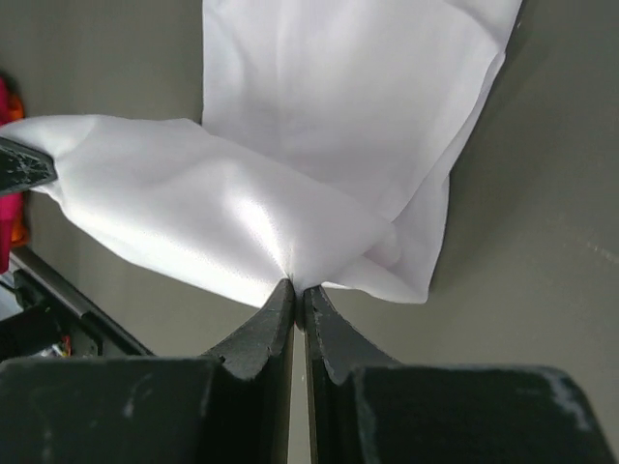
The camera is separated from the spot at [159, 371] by 3cm.
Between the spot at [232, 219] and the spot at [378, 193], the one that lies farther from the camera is the spot at [378, 193].
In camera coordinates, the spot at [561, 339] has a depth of 22cm.
